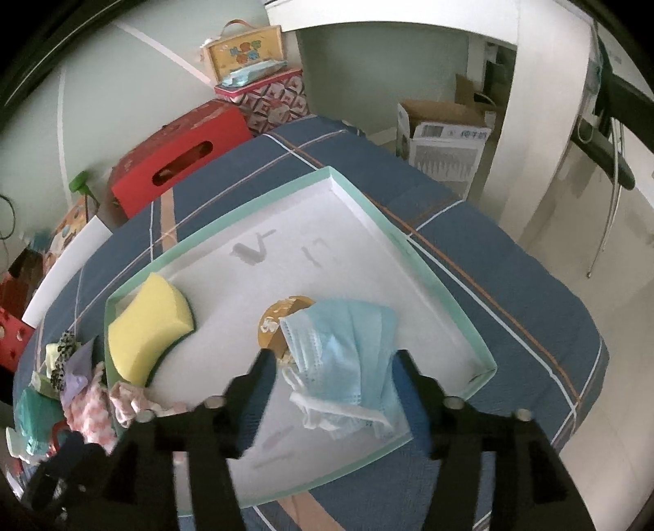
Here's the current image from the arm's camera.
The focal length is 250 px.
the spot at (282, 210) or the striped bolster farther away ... Not in this picture.
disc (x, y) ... (271, 326)
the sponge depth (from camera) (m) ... 0.174
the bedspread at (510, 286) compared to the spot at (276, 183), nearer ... bedspread at (510, 286)
